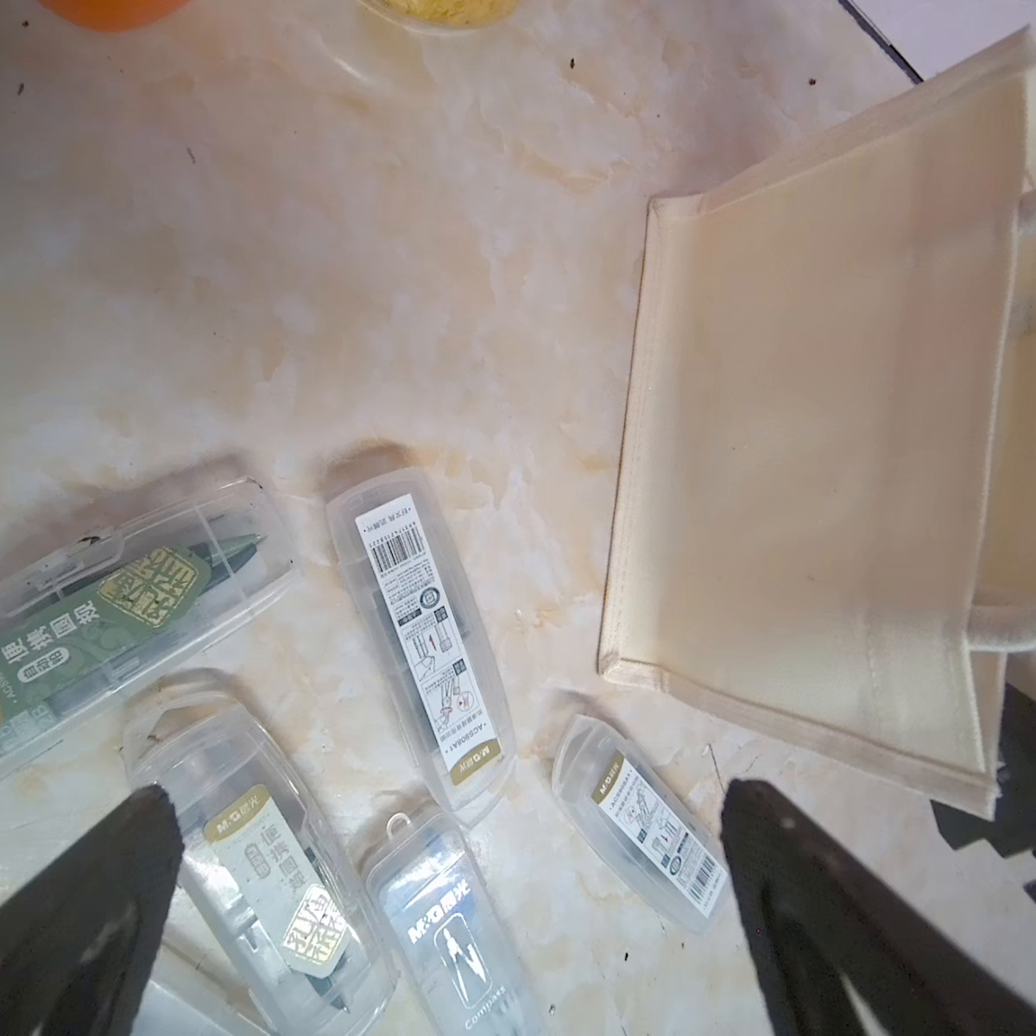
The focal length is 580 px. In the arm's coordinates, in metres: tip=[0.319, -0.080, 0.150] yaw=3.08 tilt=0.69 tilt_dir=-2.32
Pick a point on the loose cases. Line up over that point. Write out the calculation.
Loose cases: pixel (420, 644)
Spot straight below the gripper: (272, 658)
Error right in the picture ≈ 0.052 m
Error up in the picture ≈ 0.003 m
Picture right, in the arm's axes = (cos(yaw), sin(yaw)) = (cos(3.08), sin(3.08)) = (-0.998, 0.062)
Picture up, in the arm's axes = (-sin(yaw), cos(yaw)) = (-0.062, -0.998)
Move = error right × picture right + error up × picture up = 0.052 × (-0.998, 0.062) + 0.003 × (-0.062, -0.998) = (-0.052, 0.000) m
Goal = tip + move = (0.319, -0.080) + (-0.052, 0.000) = (0.267, -0.080) m
Length of the move = √((-0.052)² + 0.000²) = 0.052 m
Already lined up (within 0.02 m)? 0.052 ≥ 0.02, so no
